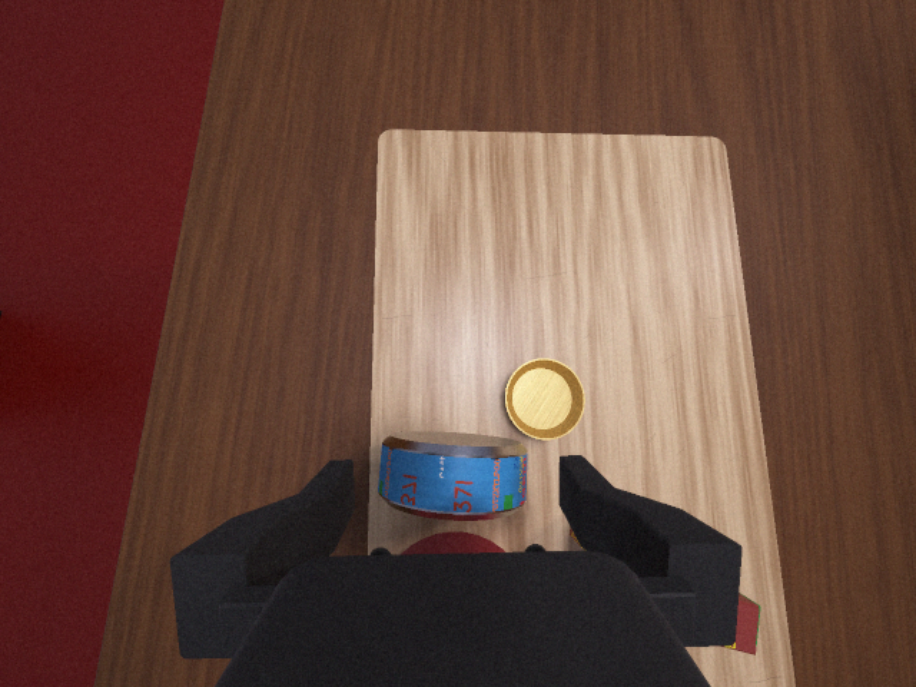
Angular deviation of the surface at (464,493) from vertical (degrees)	84
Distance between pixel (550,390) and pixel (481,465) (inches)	4
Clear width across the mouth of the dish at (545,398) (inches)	2
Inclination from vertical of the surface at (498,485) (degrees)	60
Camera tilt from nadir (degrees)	9
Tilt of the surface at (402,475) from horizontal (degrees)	39
